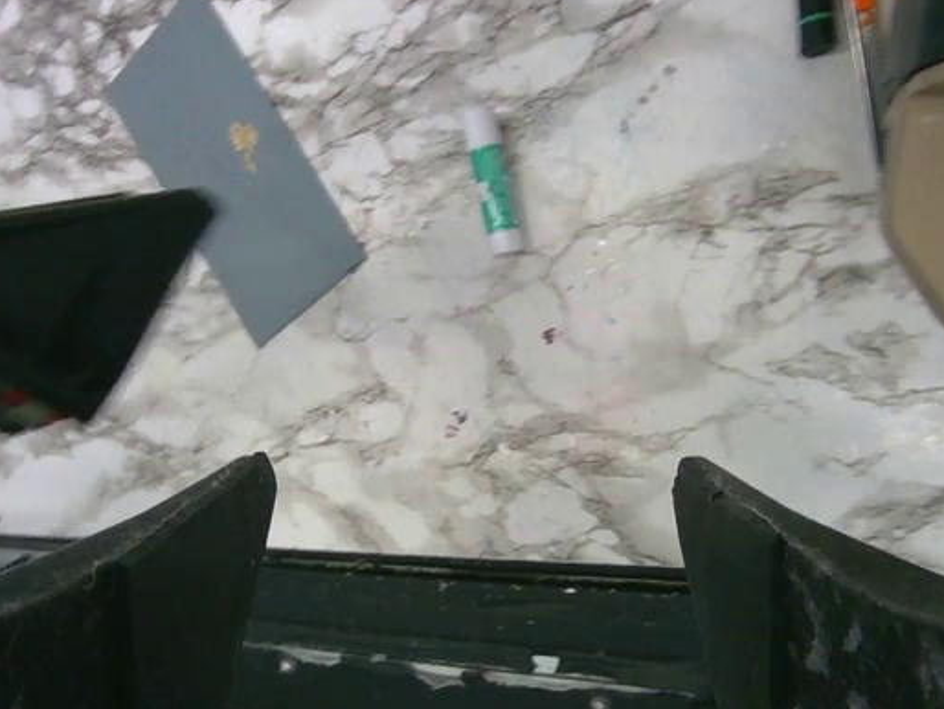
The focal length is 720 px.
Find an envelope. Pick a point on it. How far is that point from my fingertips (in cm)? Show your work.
Where the fingertips would meet: pixel (471, 476), depth: about 14.9 cm
Envelope: pixel (256, 184), depth: about 48.2 cm
Forward = object depth - fingertip depth = 48.2 - 14.9 = 33.3 cm
Right of the fingertips: about -15.8 cm
Down from the fingertips: about -15.2 cm
Straight-line distance = sqrt(forward^2 + right^2 + down^2) = sqrt(33.3^2 + (-15.8)^2 + (-15.2)^2) = 39.9 cm
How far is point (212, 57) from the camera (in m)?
0.479
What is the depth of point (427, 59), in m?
0.424
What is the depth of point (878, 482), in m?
0.371
